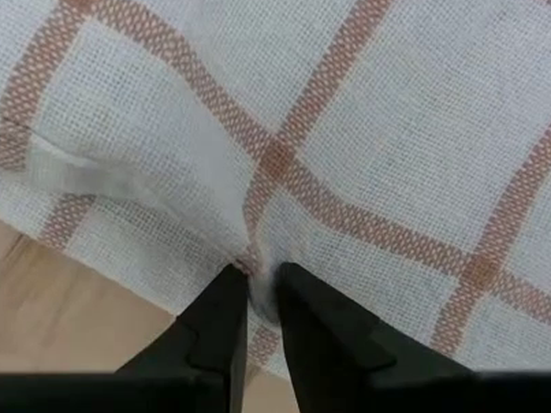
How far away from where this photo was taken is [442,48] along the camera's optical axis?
11.1cm

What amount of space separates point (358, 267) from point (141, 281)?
0.180 ft

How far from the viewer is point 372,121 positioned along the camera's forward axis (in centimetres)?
11.0

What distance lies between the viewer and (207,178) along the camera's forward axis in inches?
4.02

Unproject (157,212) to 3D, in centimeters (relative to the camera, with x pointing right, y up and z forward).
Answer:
(-2.8, -0.1, 10.4)

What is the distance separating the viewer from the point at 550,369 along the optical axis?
0.134 metres

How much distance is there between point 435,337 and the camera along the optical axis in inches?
4.80

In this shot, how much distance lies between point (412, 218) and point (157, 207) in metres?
0.063

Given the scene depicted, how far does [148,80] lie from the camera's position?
0.310ft

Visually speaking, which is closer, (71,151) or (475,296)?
(71,151)

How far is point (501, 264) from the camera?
0.402 ft

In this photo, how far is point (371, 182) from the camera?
0.112 meters

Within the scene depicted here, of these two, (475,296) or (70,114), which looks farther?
(475,296)

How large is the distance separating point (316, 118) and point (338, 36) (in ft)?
0.064

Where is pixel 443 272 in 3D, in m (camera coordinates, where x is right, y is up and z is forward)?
(0.043, -0.017, 0.120)

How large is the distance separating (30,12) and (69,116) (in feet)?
0.076

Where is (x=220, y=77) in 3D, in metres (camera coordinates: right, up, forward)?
(-0.013, 0.030, 0.102)

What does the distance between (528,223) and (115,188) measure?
0.105m

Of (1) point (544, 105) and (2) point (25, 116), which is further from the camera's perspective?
(1) point (544, 105)

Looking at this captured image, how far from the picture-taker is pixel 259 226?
109 millimetres
